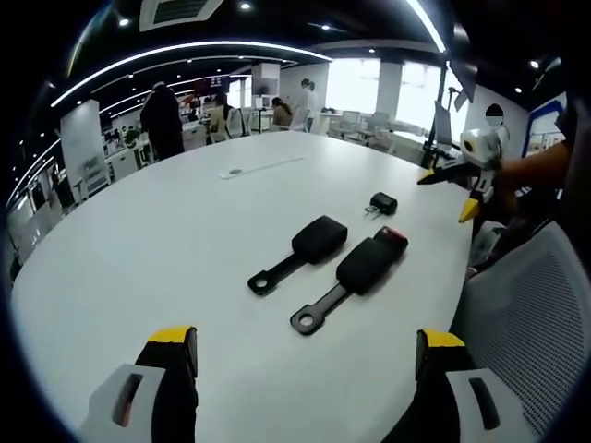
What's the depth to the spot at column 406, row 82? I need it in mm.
approximately 2729 mm
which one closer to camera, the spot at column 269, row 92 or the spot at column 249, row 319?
the spot at column 249, row 319
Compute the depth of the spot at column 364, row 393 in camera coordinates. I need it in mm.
approximately 139 mm
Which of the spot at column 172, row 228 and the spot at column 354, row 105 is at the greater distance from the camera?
the spot at column 354, row 105
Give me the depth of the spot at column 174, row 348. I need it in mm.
approximately 66 mm
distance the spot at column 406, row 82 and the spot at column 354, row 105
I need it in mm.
approximately 1373 mm
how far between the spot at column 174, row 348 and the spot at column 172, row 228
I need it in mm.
approximately 318 mm
